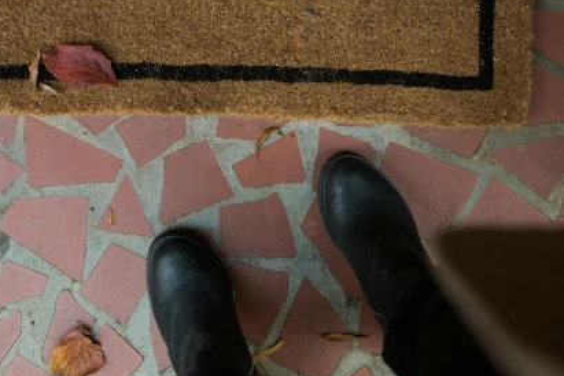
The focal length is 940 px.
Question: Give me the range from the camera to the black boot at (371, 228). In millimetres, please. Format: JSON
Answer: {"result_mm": 1056}

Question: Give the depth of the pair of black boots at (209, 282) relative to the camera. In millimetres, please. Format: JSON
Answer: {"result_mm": 1065}

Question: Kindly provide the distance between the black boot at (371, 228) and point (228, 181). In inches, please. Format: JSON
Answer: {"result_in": 7.0}

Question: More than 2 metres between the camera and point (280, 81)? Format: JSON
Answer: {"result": false}

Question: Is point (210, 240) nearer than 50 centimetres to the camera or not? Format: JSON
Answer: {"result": false}

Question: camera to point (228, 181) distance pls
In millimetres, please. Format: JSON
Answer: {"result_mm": 1118}

